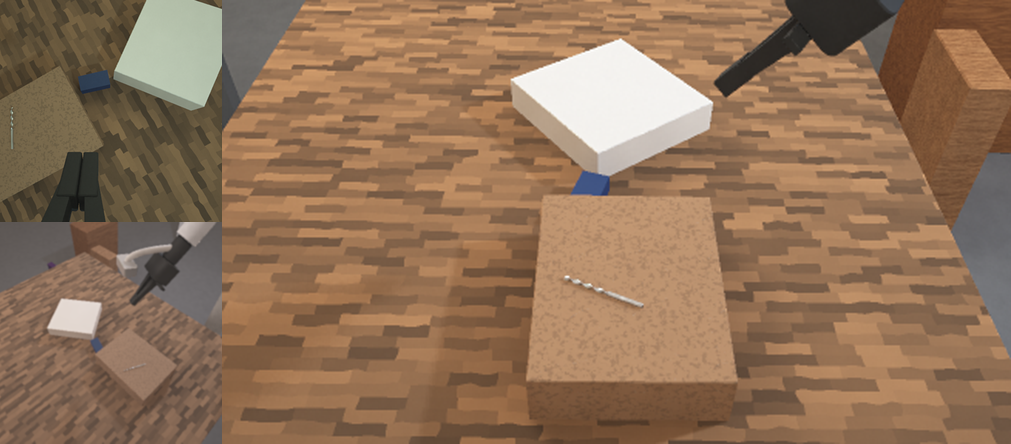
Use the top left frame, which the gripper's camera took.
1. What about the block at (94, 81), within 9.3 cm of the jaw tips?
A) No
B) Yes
A)
